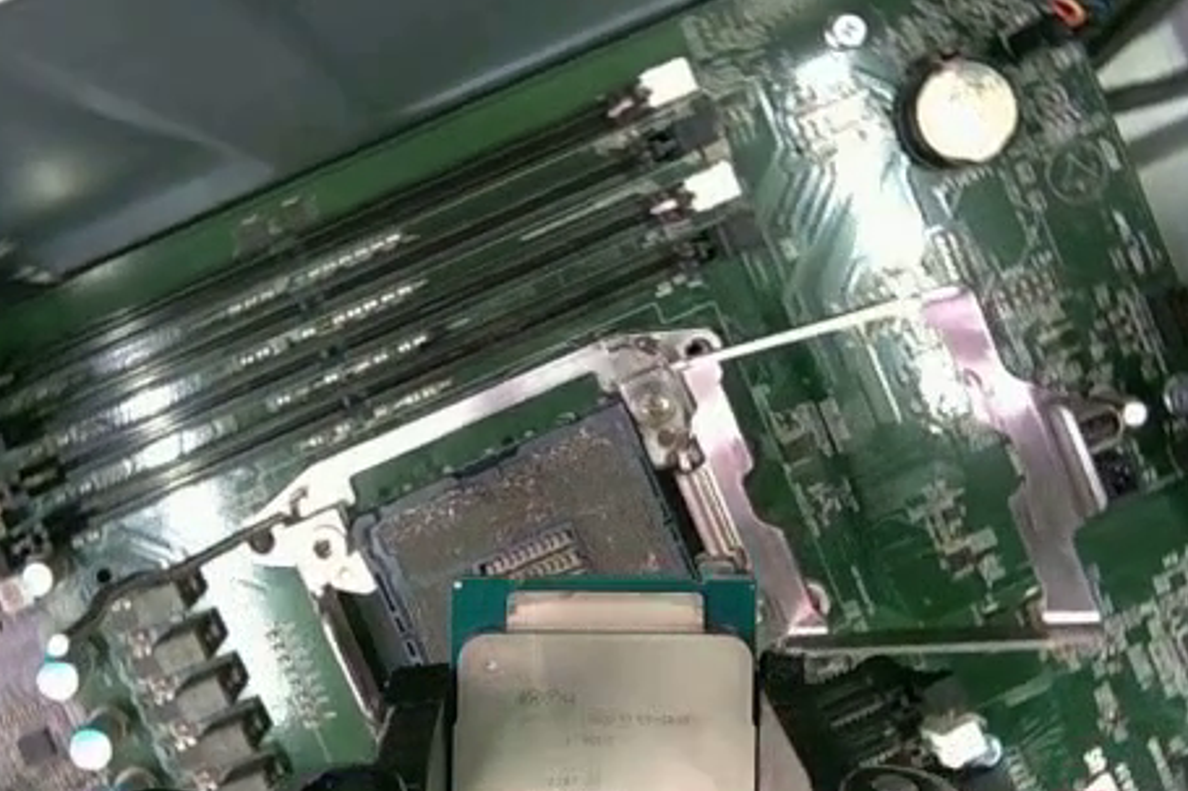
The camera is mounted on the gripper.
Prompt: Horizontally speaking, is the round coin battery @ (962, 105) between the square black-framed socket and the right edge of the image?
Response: yes

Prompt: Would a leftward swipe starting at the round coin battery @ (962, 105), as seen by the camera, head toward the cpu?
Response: yes

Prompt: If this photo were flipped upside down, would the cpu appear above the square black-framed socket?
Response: yes

